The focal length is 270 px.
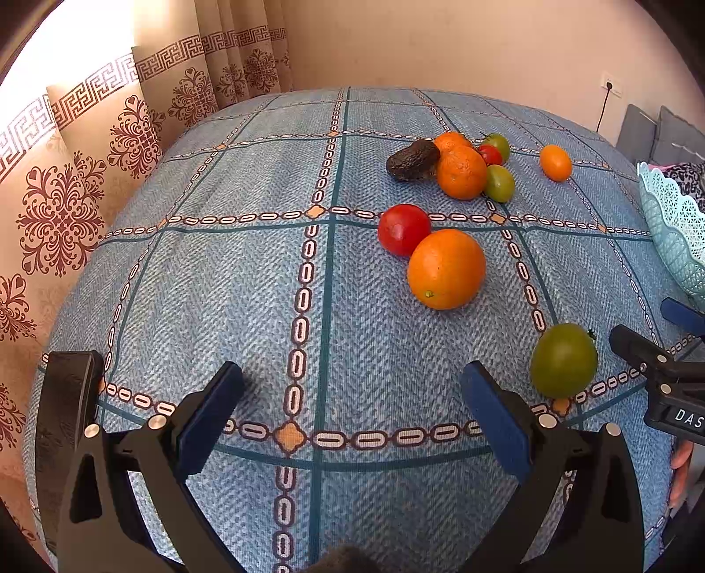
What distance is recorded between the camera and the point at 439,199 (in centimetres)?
18.8

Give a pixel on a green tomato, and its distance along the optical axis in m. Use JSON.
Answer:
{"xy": [563, 360], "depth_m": 0.089}

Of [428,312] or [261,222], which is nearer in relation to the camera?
[428,312]

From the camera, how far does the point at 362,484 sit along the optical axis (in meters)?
0.087

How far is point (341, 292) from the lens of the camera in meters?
0.143

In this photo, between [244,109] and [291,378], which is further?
[244,109]

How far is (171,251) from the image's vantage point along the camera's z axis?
165 millimetres

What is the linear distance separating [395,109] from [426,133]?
0.279ft

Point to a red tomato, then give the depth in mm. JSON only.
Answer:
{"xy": [403, 229], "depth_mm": 144}

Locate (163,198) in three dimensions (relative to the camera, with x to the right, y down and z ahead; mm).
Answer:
(-182, -89, 208)

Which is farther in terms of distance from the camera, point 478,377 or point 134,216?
point 134,216

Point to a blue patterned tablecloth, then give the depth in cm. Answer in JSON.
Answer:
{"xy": [247, 282], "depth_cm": 14.9}

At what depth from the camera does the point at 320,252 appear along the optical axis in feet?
0.519

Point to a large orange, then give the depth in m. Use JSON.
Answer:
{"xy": [446, 269], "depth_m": 0.122}

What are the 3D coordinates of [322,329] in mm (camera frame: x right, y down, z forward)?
(-13, 19, 131)

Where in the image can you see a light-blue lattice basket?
(670, 221)

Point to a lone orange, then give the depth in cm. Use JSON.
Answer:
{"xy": [555, 162], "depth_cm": 19.6}

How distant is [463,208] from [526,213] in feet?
0.189

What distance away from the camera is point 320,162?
216 mm

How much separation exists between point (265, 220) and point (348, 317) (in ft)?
0.314

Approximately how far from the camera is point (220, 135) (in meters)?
0.281

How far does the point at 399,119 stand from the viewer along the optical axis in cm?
27.9

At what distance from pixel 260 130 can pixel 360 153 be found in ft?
0.466
